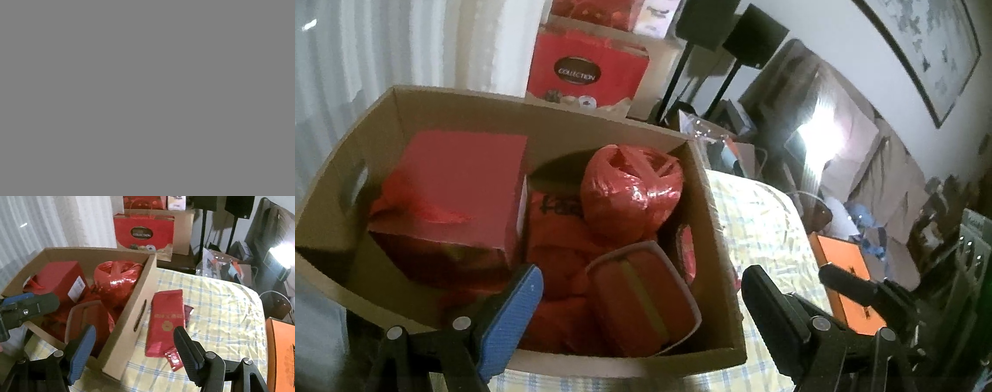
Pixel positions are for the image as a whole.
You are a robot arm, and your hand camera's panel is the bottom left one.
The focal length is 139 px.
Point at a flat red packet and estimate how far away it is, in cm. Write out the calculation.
Location: (166, 320)
Opposite edges: (149, 321), (185, 326)
Size in pixels = sqrt((185 - 149)^2 + (326 - 321)^2) = 36 px
True size ≈ 7.7 cm
Distance = focal length * true size / size in pixels = 139 * 7.7 / 36 = 29.7 cm
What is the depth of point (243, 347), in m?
0.22
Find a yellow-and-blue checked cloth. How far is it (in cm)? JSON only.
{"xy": [217, 303], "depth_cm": 31.5}
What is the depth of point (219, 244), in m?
0.95
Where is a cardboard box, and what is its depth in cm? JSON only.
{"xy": [131, 311], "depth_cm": 18.9}
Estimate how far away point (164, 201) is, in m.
0.59
